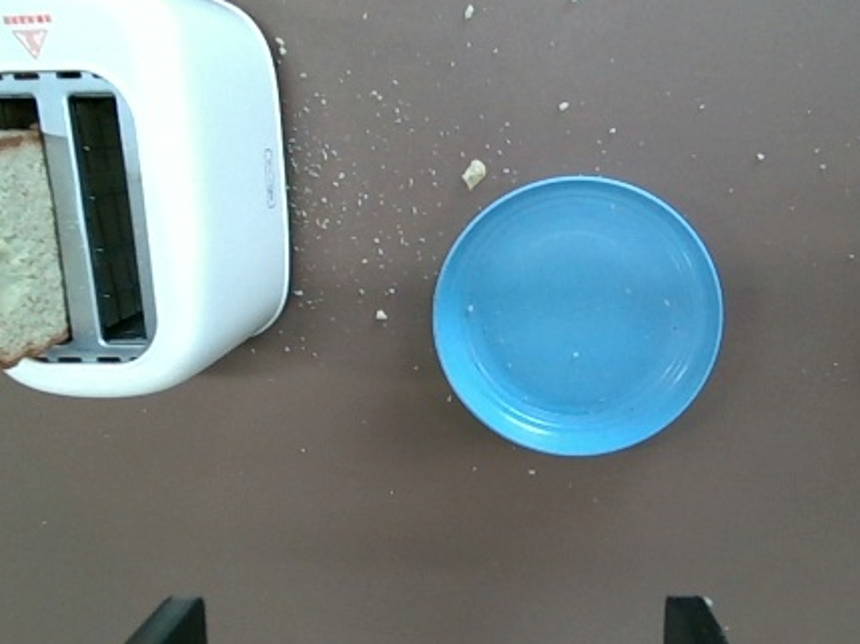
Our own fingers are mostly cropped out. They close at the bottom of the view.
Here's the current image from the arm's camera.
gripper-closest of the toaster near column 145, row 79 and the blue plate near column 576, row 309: the toaster
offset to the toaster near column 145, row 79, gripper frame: left: 157 mm, up: 160 mm, forward: 227 mm
